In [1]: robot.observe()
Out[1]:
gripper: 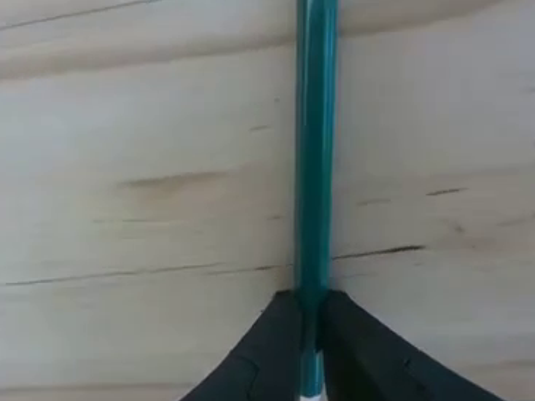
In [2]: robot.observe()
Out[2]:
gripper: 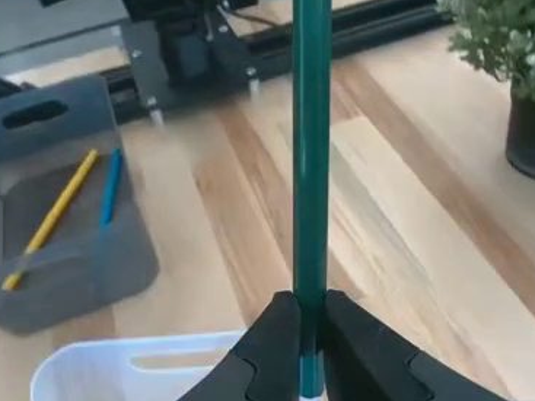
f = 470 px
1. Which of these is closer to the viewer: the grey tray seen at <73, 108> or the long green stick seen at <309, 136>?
the long green stick
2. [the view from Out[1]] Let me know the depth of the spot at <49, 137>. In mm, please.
100mm
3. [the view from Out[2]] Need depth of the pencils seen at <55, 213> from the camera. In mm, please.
408mm
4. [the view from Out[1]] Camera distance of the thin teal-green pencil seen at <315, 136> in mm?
94mm
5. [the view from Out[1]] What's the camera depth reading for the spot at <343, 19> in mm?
89mm
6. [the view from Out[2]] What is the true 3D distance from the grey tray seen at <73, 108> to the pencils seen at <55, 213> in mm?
97mm
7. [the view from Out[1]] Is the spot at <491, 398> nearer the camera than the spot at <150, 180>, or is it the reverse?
the spot at <491, 398>
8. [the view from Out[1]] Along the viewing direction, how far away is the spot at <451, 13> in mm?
87mm
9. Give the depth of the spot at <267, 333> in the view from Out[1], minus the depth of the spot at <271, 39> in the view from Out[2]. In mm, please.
-476mm
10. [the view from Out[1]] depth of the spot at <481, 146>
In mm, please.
93mm
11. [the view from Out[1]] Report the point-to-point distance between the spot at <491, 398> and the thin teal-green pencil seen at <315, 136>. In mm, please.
55mm
